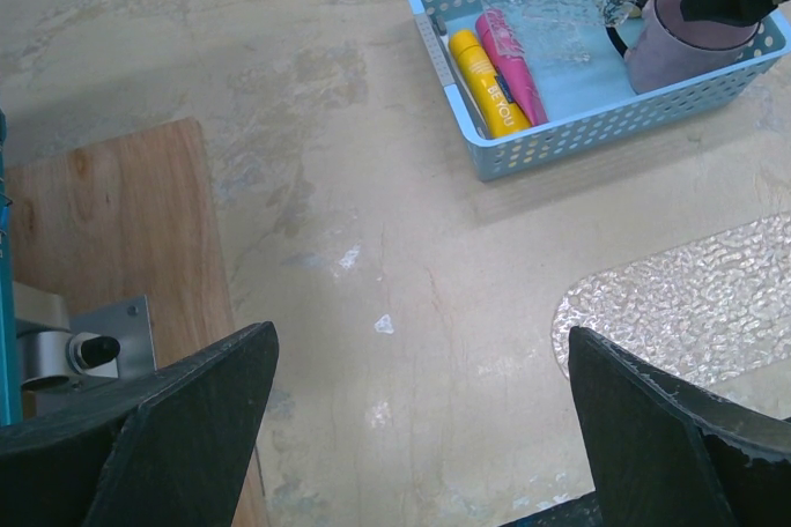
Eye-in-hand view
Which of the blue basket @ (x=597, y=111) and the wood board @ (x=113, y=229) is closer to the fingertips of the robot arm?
The blue basket
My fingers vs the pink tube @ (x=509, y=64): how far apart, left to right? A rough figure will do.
Right by 68 mm
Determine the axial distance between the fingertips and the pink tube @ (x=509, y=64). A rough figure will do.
Approximately 371 mm
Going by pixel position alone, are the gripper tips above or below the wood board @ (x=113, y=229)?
Below
